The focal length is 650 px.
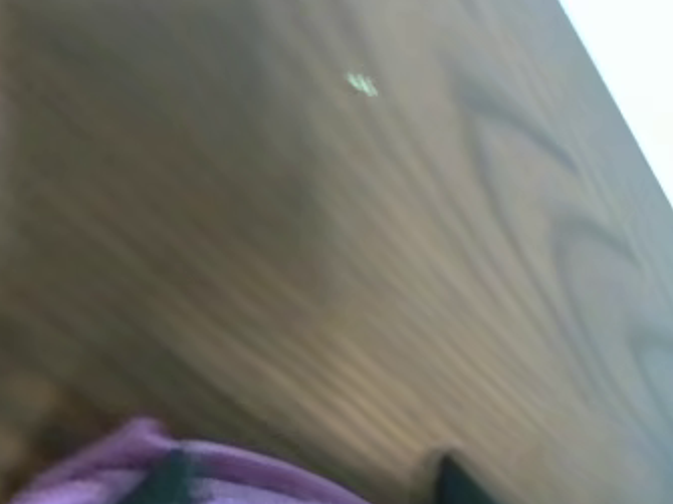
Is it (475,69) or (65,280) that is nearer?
(65,280)

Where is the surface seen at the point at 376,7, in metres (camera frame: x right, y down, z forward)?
(0.014, -0.086, 0.229)

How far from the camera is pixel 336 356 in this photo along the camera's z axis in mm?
211

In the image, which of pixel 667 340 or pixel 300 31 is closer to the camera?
pixel 300 31

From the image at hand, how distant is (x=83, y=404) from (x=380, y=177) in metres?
0.124

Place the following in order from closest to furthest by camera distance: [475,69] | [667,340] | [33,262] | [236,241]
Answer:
[33,262]
[236,241]
[475,69]
[667,340]

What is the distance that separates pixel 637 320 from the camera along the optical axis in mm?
378

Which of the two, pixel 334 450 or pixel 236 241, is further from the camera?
pixel 334 450

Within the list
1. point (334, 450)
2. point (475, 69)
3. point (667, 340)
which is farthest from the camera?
point (667, 340)

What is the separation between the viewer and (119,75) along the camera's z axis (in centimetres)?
16.1

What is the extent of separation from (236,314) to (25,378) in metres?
0.059

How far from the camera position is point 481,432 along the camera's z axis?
266 millimetres

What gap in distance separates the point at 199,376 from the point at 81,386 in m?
0.033

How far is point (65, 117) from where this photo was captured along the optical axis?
0.150m

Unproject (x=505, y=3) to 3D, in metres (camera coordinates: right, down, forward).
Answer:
(0.073, -0.109, 0.289)

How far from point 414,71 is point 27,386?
17.1 centimetres

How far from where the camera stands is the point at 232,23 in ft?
0.607

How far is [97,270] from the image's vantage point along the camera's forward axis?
0.155 meters

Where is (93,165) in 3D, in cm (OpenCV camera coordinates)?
(-5.9, -2.1, 15.5)

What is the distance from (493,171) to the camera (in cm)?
27.7

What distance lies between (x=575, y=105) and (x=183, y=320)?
0.800 ft

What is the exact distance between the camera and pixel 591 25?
34.2 cm

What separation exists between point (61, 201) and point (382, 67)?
0.413 feet
